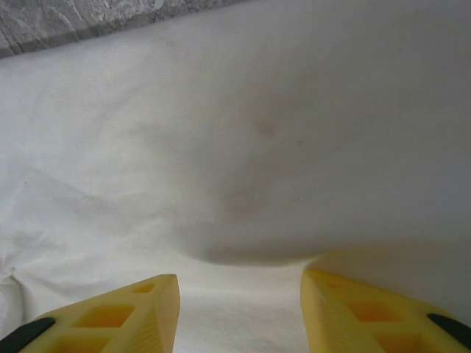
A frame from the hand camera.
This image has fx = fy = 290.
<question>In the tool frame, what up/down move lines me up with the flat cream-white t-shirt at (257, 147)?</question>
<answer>up: 0.040 metres</answer>
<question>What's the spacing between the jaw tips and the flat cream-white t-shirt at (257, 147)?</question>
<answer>0.045 metres</answer>
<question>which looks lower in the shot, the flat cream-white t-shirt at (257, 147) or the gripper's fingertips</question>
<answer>the gripper's fingertips</answer>
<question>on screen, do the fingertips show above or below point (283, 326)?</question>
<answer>above</answer>
